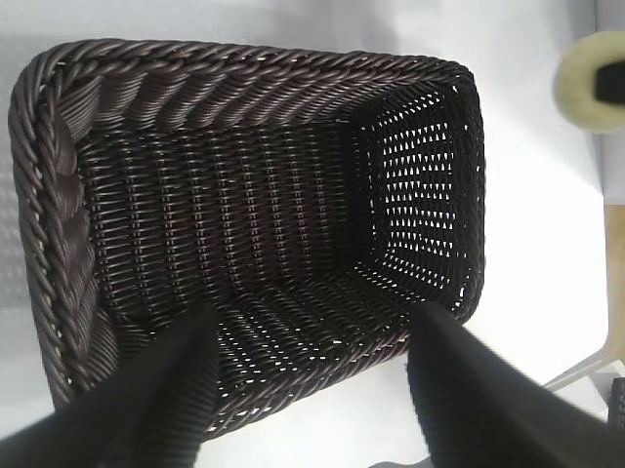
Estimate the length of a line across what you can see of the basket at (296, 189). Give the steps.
Actual span ≈ 19.1 cm
Edge pixels: (246, 46), (246, 423)
Apparent span = 423 − 46 = 377 px
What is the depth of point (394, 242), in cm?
42.0
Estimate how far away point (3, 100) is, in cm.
27.6
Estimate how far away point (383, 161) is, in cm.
41.1
